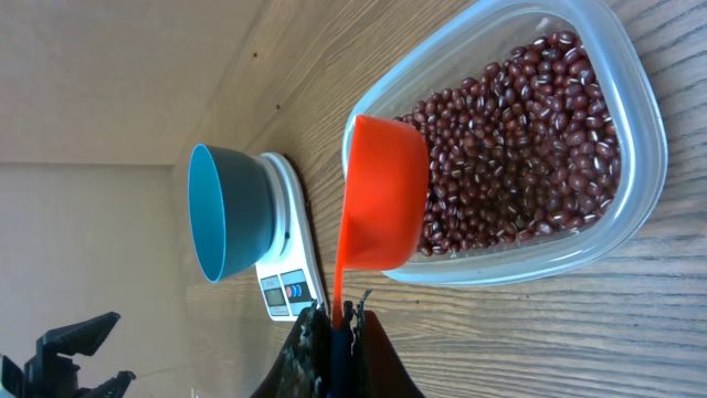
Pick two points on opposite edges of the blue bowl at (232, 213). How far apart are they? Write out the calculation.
Actual size ≈ 13.9 cm
Edge pixels: (223, 148), (239, 271)
Size in the image = √((239 - 223)² + (271 - 148)²) = 124 px
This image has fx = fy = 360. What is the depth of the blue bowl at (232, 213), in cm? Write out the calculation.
Depth = focal length · actual size / size in the image = 360 · 13.9 / 124 = 40.4 cm
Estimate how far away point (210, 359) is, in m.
0.878
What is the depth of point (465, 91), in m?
0.198
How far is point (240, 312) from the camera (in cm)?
67.3
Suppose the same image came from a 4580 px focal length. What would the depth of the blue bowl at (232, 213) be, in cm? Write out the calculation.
Depth = focal length · actual size / size in the image = 4580 · 13.9 / 124 = 513.4 cm
